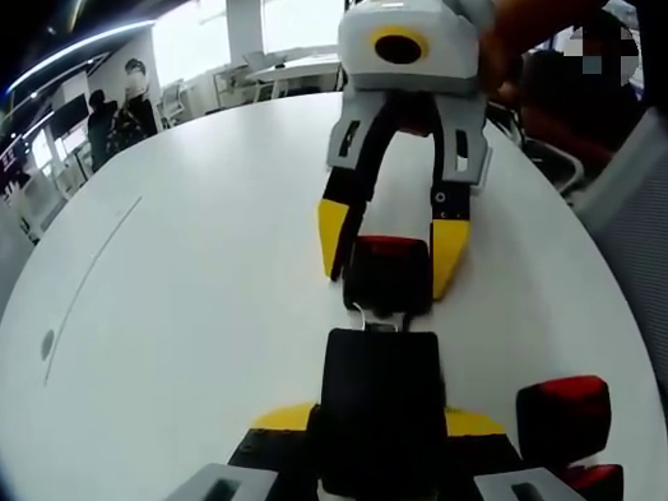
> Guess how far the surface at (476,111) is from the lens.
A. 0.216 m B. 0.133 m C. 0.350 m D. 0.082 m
B.
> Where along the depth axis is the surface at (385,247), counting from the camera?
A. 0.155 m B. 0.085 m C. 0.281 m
A.
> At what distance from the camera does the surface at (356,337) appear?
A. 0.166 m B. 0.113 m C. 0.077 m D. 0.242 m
B.
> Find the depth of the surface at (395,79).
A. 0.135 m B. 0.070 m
A.
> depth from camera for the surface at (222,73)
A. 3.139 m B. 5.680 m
A.
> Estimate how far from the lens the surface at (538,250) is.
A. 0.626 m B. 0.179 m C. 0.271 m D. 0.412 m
B.
